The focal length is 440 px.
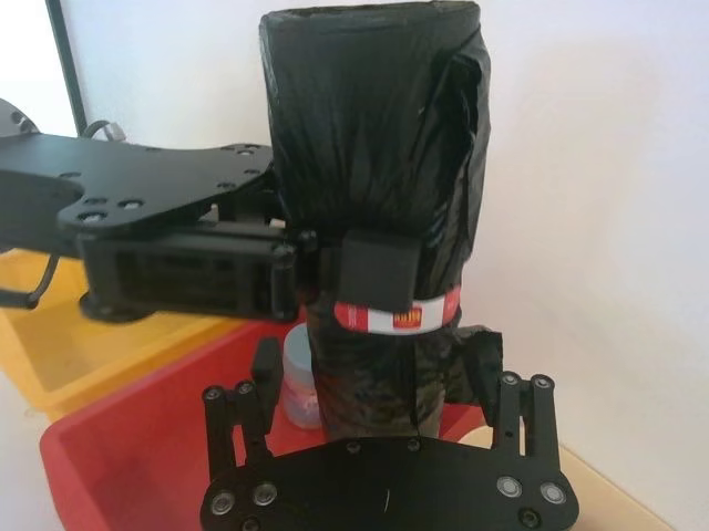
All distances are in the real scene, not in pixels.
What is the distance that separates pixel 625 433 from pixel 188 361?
0.29m

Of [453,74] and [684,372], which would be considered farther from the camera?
[684,372]

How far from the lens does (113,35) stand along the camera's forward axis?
1.820ft

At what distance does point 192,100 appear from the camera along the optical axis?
0.47 meters

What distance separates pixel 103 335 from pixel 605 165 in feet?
1.37

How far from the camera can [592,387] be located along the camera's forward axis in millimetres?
267

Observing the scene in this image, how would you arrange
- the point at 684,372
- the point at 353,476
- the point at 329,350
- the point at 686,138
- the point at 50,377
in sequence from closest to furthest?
the point at 353,476 → the point at 329,350 → the point at 686,138 → the point at 684,372 → the point at 50,377

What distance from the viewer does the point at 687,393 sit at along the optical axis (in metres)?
0.23

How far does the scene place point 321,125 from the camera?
9.1cm

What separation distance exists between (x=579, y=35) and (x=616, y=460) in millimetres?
250

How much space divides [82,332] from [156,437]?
14.4 cm

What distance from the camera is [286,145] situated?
9.8 cm

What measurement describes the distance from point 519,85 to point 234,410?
209mm

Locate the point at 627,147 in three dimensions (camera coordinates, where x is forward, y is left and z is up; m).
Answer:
(0.204, -0.128, 0.056)

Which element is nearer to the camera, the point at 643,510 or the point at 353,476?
the point at 353,476

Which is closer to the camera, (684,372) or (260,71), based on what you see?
(684,372)

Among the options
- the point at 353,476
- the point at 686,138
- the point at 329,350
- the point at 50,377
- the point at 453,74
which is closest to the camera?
the point at 453,74

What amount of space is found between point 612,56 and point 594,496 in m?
0.26

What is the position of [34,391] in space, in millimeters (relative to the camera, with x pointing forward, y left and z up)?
(282, 210, -82)

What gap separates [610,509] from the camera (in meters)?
0.27

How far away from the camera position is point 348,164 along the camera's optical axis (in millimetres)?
95

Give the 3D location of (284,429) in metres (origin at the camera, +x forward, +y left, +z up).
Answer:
(0.352, 0.059, -0.134)

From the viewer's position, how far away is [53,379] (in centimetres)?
35.7
